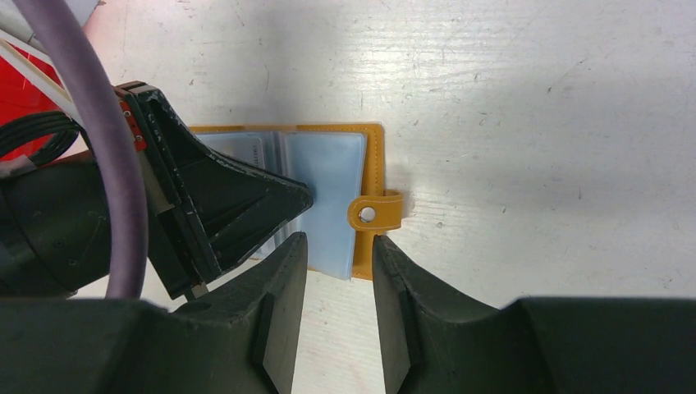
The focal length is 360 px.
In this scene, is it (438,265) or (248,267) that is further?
(248,267)

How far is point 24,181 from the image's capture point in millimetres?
141

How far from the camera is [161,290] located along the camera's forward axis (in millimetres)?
340

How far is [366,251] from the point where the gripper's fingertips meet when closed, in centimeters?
10.0

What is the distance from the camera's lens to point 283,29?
8.88 inches

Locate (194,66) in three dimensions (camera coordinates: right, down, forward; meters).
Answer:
(-0.110, -0.094, 0.258)

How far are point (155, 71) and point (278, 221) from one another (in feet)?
0.526

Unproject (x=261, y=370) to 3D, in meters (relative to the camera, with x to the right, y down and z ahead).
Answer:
(-0.016, 0.032, 0.066)

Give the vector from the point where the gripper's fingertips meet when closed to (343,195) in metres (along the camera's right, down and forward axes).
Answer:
(0.002, -0.019, 0.083)

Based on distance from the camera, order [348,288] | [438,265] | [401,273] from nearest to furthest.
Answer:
1. [401,273]
2. [438,265]
3. [348,288]

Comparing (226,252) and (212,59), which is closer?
(226,252)

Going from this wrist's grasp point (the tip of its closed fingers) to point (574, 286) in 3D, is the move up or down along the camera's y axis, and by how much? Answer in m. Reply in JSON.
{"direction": "down", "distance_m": 0.034}

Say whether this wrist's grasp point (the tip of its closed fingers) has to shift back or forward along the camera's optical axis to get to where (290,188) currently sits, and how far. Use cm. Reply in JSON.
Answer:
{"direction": "forward", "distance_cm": 7.3}

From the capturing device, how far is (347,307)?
0.267 m

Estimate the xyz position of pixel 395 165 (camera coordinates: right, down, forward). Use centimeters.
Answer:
(3.1, -1.9, 22.4)

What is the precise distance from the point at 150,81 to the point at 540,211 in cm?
29.0

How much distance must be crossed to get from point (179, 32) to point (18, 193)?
16.5 cm

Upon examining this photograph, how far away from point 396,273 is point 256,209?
0.132 meters

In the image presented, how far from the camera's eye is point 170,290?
16.4 cm

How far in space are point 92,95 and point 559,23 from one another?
19.9 cm

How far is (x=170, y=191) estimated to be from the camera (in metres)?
0.157

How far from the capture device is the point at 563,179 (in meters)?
0.192

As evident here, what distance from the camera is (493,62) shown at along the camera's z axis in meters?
0.189

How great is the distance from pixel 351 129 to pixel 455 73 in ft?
0.227

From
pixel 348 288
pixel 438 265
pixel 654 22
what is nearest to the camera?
pixel 654 22

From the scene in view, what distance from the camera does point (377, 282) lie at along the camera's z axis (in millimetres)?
121

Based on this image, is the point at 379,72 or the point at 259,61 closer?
the point at 379,72
